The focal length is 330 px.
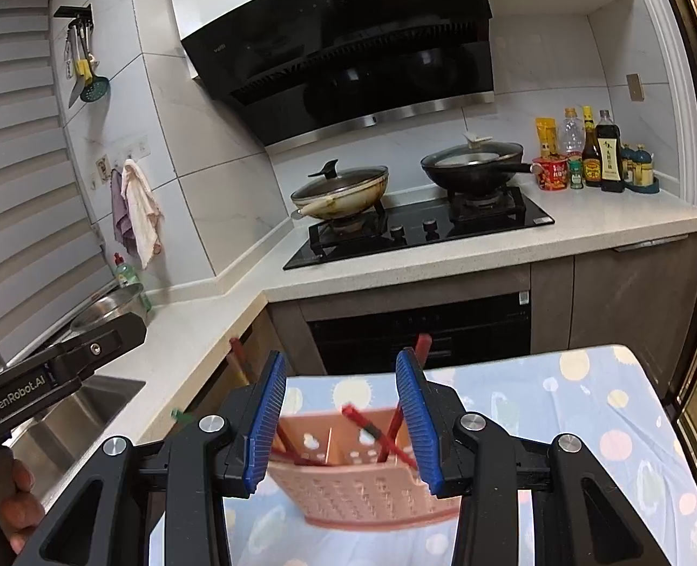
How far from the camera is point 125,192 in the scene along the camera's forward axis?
0.777 meters

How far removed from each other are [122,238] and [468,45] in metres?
1.221

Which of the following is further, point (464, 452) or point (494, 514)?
point (464, 452)

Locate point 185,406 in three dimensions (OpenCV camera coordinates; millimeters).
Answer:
(-300, 231, 538)

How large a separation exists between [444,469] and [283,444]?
0.918 feet

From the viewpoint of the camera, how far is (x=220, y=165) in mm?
969

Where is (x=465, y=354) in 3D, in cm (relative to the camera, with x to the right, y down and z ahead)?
(31.4, 19.4, 85.2)

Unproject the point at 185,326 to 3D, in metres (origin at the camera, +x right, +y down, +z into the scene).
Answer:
(-0.416, 0.112, 0.784)

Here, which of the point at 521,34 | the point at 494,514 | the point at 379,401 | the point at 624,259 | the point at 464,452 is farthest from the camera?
the point at 521,34

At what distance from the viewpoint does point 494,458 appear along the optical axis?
65mm

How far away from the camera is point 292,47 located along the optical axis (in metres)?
0.778

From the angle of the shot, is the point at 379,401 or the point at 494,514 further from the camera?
the point at 379,401

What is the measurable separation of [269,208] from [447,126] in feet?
2.447

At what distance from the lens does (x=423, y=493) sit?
0.839ft

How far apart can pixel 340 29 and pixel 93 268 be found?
3.592 feet

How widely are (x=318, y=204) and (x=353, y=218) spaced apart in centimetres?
17.3

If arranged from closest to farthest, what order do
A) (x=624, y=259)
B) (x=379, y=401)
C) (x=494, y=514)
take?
1. (x=494, y=514)
2. (x=379, y=401)
3. (x=624, y=259)

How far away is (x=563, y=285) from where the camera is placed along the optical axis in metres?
0.698

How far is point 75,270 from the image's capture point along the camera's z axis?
84.1 cm

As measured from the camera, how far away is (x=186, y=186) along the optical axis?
0.813 metres

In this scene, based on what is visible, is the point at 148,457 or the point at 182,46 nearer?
the point at 148,457

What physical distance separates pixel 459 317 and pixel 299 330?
432 mm

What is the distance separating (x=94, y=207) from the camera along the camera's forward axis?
0.892m
